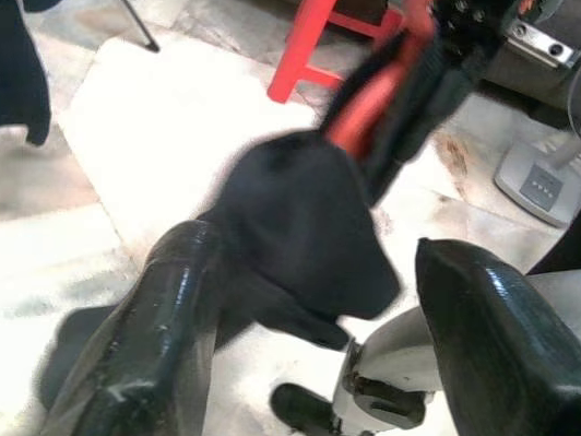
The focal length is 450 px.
Point <481, 2> nearer to the lens than point <306, 36>? Write 1 for yes and 0 for no. 1
Based on this photo, what's the distance between point <128, 134> and point <306, 36> (inches)? Digits only. 18.6
What depth does the camera see point <128, 134> at (inches)? Digits only. 40.0
